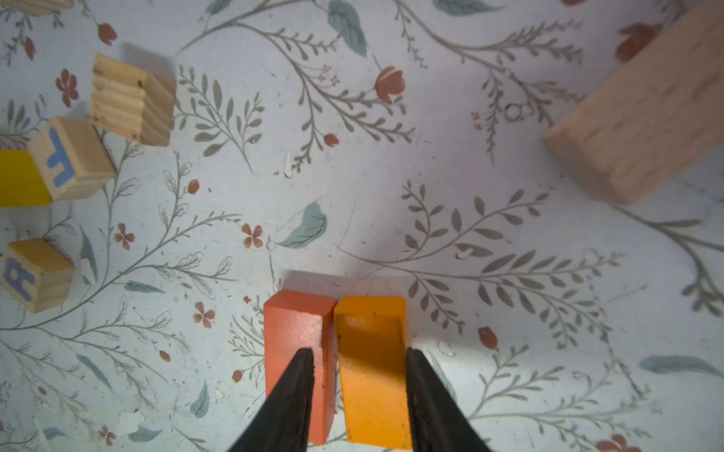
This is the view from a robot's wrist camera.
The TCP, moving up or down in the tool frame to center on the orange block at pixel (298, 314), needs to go 7 millimetres up.
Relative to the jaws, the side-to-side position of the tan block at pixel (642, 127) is 81 millimetres to the right.
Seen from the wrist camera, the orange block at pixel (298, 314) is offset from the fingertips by 24 millimetres to the left.
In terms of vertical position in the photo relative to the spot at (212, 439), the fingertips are further up.
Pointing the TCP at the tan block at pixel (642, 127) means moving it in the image up.
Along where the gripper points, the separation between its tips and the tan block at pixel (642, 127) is 12 millimetres.
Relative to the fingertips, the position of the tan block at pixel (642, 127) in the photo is higher.
